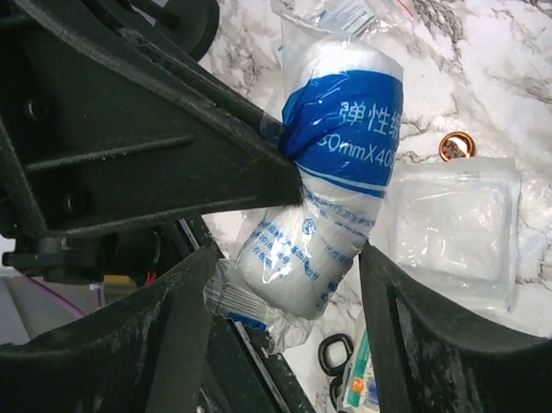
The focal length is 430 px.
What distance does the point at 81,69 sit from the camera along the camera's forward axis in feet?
0.396

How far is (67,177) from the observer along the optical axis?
0.445 feet

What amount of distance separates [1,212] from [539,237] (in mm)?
298

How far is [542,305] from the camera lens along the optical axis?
26.7 cm

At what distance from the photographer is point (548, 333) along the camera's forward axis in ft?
0.862

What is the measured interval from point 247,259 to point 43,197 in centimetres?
6.3

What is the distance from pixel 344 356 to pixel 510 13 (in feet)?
0.985

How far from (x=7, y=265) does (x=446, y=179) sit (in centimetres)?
37.3

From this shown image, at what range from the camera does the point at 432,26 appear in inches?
13.59

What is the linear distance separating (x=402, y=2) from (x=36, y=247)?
1.264 feet

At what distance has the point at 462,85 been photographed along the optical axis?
12.68 inches

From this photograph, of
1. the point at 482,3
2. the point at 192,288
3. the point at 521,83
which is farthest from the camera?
the point at 482,3

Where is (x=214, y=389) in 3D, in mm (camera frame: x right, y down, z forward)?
(-59, 178, 418)

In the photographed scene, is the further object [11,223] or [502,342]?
[11,223]

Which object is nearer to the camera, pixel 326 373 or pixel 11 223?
pixel 11 223

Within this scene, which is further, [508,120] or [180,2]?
[180,2]

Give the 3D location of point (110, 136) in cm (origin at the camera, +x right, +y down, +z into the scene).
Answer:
(-4.9, -2.1, 12.8)

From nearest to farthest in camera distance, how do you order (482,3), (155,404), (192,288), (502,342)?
(502,342)
(155,404)
(192,288)
(482,3)

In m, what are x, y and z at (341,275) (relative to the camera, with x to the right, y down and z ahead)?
(0.020, 0.021, 0.130)

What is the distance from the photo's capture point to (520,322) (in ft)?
0.898

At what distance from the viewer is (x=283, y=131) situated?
12.6 cm

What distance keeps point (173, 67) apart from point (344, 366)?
285 millimetres

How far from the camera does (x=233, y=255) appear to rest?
0.429m
